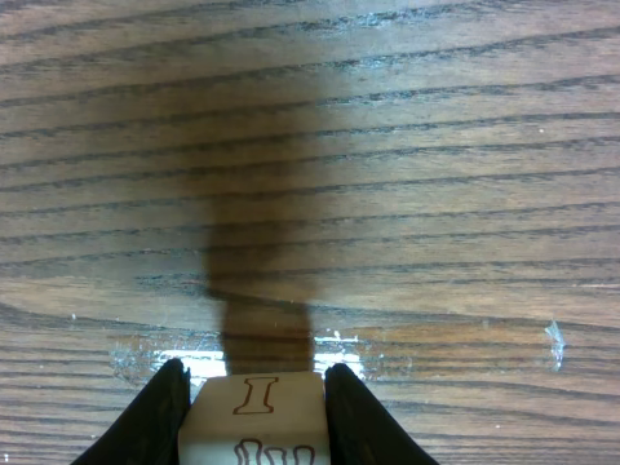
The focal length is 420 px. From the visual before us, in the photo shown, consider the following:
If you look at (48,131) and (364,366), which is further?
(364,366)

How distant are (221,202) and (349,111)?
3.9cm

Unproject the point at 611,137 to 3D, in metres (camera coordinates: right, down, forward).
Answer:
(0.074, -0.024, 0.111)

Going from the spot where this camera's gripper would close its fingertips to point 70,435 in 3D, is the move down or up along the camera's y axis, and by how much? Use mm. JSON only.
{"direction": "down", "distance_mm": 30}

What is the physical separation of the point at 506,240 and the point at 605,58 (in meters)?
0.048

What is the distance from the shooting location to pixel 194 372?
121 millimetres

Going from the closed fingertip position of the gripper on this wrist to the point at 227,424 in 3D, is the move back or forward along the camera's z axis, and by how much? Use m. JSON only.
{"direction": "back", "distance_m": 0.019}

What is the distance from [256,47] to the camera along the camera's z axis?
0.097 meters

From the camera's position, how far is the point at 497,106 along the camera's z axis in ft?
0.347

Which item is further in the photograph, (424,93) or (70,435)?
(70,435)

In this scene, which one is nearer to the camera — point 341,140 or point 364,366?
point 341,140

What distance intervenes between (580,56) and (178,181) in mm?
101

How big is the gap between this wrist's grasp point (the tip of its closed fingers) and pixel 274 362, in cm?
2.8

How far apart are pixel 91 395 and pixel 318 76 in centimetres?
11.2

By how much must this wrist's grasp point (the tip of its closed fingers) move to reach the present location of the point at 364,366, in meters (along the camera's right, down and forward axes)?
(0.025, 0.005, 0.030)

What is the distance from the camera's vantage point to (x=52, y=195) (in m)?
0.103

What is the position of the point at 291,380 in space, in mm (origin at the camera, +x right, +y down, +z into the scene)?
(-4, 33, 93)

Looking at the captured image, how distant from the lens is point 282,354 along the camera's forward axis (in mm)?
121

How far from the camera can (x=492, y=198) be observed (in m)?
0.113

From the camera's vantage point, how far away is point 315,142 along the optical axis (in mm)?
105

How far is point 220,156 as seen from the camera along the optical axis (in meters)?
0.103

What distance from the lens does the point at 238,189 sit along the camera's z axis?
0.106 meters

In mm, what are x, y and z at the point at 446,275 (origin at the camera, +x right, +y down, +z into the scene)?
(37, 12, 118)

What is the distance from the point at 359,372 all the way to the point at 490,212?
0.058m

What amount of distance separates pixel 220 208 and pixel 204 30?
0.140 feet
